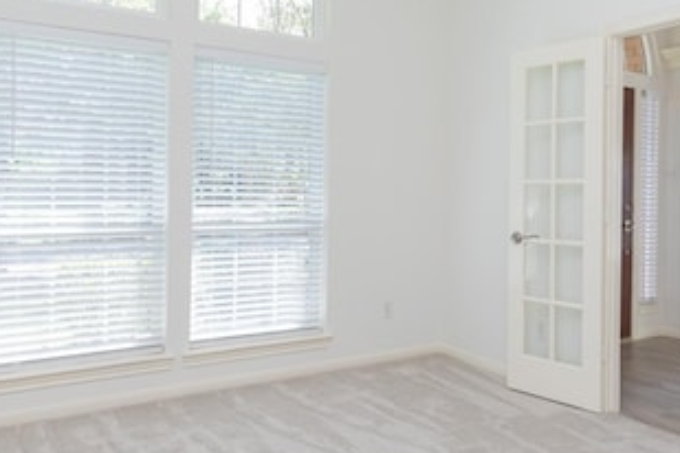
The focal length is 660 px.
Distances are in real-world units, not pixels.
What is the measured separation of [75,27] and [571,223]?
120 inches

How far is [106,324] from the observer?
13.2 ft

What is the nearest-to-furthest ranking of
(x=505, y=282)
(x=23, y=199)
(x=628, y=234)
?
(x=23, y=199) < (x=505, y=282) < (x=628, y=234)

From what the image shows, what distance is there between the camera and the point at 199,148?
4.19 metres

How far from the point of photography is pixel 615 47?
3.62 m

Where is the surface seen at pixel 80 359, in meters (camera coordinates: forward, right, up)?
(3.96, -1.42, -0.73)

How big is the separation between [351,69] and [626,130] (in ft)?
8.47

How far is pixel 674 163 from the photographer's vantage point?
5.74 metres

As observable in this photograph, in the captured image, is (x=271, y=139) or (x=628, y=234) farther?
(x=628, y=234)

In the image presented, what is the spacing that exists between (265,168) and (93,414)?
173 centimetres

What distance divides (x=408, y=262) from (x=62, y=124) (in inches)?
97.9

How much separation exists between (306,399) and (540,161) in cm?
204

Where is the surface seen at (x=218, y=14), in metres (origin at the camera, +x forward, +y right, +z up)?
(4.22, -0.75, 1.36)

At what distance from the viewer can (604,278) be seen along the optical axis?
370 centimetres

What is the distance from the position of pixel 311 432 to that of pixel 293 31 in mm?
2552

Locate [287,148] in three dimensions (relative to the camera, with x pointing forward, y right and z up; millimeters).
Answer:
(4485, -336, 535)

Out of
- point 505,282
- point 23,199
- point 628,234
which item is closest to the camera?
point 23,199

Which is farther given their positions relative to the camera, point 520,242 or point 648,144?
point 648,144

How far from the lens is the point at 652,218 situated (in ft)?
19.1

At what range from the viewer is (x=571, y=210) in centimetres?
389

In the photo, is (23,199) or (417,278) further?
(417,278)

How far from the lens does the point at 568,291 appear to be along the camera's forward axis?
3938 millimetres

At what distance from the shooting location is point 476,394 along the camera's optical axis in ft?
13.5
